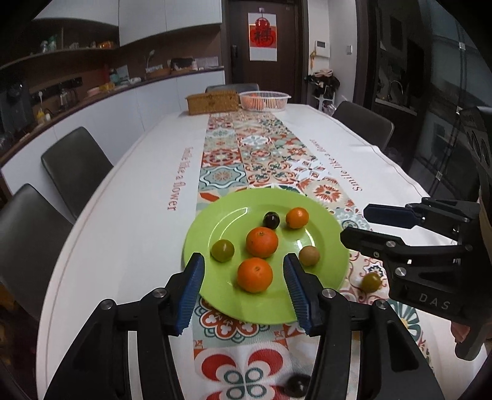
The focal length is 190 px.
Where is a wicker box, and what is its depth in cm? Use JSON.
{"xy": [212, 103], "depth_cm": 81.5}
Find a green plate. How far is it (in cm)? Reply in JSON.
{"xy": [331, 271], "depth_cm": 20.7}
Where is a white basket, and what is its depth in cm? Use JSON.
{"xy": [264, 100], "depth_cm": 81.1}
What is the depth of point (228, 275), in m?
0.22
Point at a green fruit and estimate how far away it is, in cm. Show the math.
Position in the image: (222, 250)
Edges: (217, 261), (228, 240)
Span in the image = √((228 − 217)² + (261 − 240)²) = 24 px
True span ≈ 3.0 cm
Depth = focal length × true span / span in the image = 190 × 3.0 / 24 = 23.8 cm
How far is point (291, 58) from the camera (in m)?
1.71
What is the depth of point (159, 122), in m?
0.83
